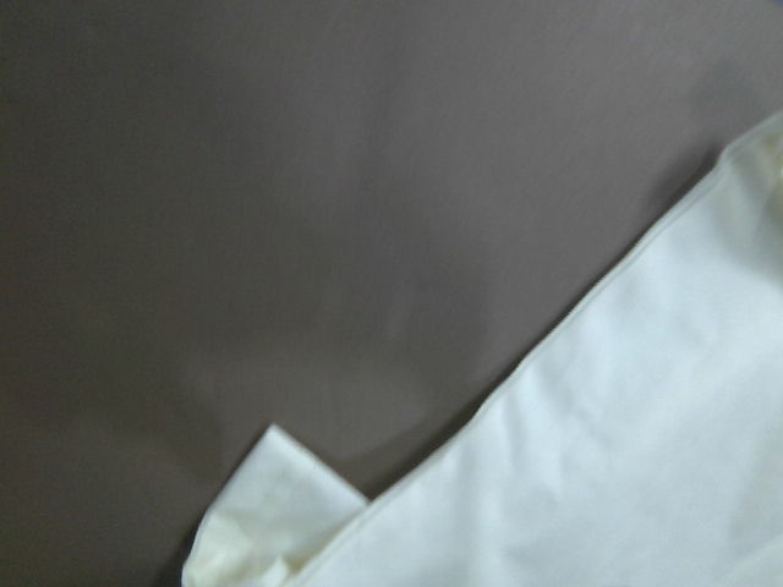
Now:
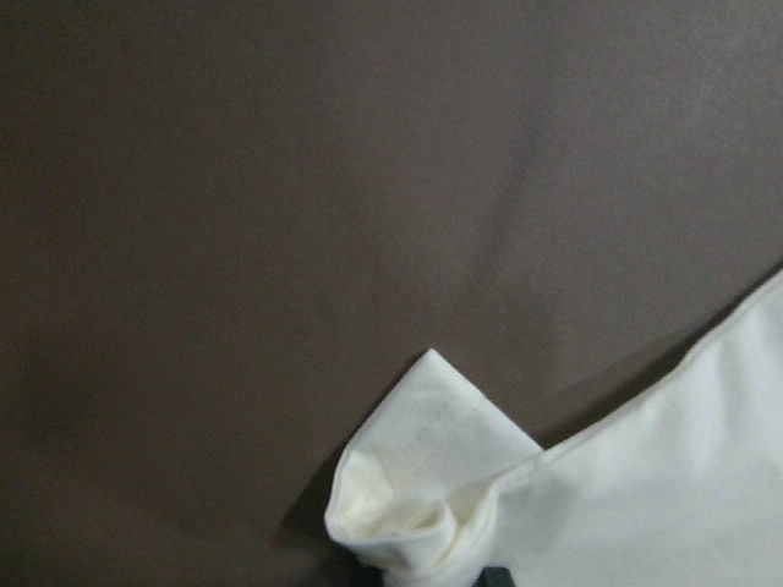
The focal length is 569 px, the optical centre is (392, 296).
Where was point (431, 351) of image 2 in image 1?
[272, 426]
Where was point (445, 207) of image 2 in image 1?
[269, 313]
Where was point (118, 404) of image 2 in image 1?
[10, 503]
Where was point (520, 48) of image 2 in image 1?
[316, 183]
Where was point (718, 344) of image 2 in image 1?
[499, 396]
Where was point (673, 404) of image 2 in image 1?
[467, 447]
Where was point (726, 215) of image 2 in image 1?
[496, 295]
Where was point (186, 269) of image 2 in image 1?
[57, 388]
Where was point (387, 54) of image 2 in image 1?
[206, 199]
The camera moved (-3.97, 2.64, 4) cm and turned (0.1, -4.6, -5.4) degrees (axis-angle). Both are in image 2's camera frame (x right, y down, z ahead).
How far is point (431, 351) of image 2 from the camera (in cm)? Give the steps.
Same point in image 1: (272, 426)
Lens distortion: small
Corrected for the turn = (272, 426) rotated by (-0.1, 4.6, 5.4) degrees = (307, 416)
Disparity in x = 307 − 431 = -124 px
Pixels from centre = 307 − 392 = -85 px
Depth = (focal length × move right − pixels from centre × move ahead) ÷ disparity = (569 × (-3.97) − (-85) × 4) ÷ (-124) = (-2258.93 − (-340)) ÷ (-124) = -1918.93 ÷ (-124) = 15.5 cm
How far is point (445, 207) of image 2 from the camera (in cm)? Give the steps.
Same point in image 1: (269, 313)
Lens distortion: small
Corrected for the turn = (269, 313) rotated by (-0.1, 4.6, 5.4) degrees = (315, 304)
Disparity in x = 315 − 445 = -130 px
Pixels from centre = 315 − 392 = -77 px
Depth = (focal length × move right − pixels from centre × move ahead) ÷ disparity = (569 × (-3.97) − (-77) × 4) ÷ (-130) = (-2258.93 − (-308)) ÷ (-130) = -1950.93 ÷ (-130) = 15.0 cm
